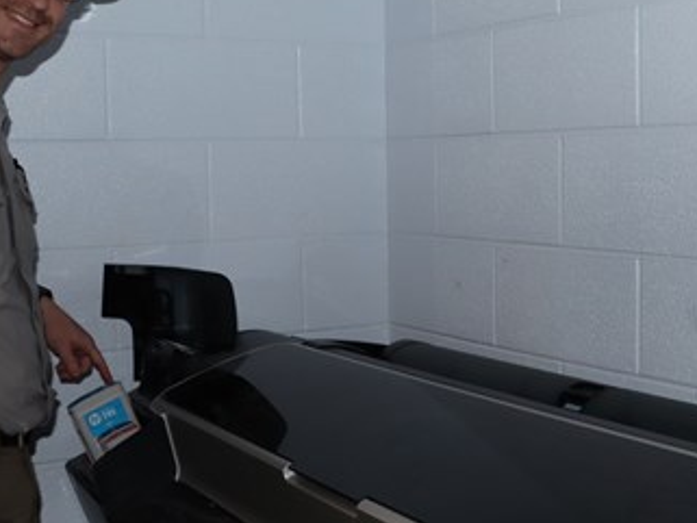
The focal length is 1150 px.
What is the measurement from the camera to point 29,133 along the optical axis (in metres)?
2.44

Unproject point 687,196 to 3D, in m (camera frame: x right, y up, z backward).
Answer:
(0.58, 0.11, -1.93)

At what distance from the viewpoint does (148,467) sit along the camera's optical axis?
2057 mm

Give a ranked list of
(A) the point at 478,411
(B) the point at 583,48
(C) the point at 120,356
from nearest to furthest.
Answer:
(A) the point at 478,411 < (B) the point at 583,48 < (C) the point at 120,356

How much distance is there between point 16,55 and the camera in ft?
6.60

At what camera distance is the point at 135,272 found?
2360mm

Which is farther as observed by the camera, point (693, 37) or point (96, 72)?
point (96, 72)

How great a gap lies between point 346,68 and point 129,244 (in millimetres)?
672

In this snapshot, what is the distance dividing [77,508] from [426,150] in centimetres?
110

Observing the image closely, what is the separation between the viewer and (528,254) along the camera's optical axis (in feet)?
7.67

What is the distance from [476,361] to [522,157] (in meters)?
0.49

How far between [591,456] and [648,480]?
107mm

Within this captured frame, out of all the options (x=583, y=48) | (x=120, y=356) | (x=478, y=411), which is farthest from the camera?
(x=120, y=356)

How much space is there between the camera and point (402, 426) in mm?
1681

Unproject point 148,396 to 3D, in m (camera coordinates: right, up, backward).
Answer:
(-0.38, -0.26, -2.24)

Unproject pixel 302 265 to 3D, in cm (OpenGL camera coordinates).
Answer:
(-11, -1, -275)

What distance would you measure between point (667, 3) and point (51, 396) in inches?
50.5

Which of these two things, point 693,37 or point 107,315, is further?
point 107,315

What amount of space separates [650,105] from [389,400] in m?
0.71

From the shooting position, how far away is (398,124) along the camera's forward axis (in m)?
2.78

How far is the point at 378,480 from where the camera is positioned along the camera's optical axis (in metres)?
1.51

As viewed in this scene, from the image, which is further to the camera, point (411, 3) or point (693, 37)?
point (411, 3)

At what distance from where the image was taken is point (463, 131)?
2530 mm
